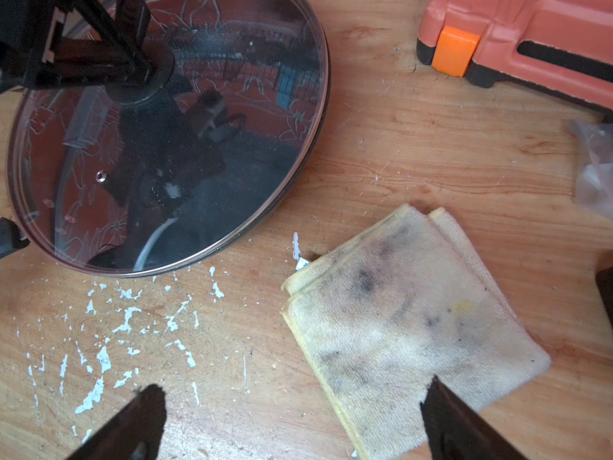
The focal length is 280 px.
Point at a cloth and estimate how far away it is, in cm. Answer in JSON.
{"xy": [396, 313], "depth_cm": 23.6}
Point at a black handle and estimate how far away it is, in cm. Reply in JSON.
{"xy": [1, 239], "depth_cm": 28.2}
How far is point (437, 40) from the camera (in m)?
0.27
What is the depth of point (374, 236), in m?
0.25
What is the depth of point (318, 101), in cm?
22.6
